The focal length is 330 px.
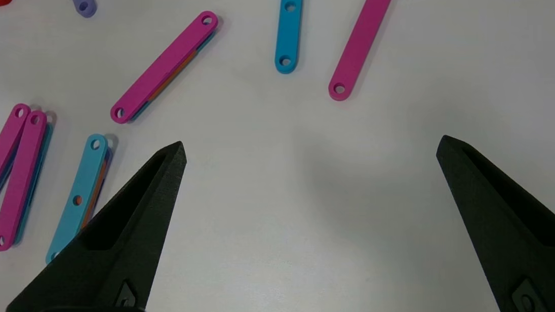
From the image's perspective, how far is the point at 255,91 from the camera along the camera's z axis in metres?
0.282

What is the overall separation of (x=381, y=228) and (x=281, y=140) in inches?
4.03

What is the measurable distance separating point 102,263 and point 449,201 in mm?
226

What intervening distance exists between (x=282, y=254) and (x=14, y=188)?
250 millimetres

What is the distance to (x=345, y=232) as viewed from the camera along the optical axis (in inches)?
9.51

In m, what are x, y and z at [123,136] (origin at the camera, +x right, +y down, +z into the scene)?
(-0.139, -0.017, 0.301)

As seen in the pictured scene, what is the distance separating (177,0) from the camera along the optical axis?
0.318 metres

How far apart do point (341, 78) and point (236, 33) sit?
106mm

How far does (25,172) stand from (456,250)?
0.363 metres

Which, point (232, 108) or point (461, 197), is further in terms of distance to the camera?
point (232, 108)

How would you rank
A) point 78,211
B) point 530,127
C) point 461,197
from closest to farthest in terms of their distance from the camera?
point 461,197, point 530,127, point 78,211

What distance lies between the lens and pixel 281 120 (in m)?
0.271

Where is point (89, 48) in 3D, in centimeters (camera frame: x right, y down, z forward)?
(-18.5, -10.5, 33.0)

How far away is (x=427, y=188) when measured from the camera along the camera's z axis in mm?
236

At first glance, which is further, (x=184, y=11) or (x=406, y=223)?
(x=184, y=11)

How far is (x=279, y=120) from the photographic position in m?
0.272

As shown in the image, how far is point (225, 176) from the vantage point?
10.68 inches

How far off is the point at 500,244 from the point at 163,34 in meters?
0.315

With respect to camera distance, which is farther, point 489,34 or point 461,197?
point 489,34

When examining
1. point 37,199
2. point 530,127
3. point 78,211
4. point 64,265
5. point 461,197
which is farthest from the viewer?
point 37,199

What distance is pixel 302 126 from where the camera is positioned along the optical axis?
266mm

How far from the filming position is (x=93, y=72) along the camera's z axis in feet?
1.059

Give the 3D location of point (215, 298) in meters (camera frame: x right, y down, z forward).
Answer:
(-0.047, 0.109, 0.252)
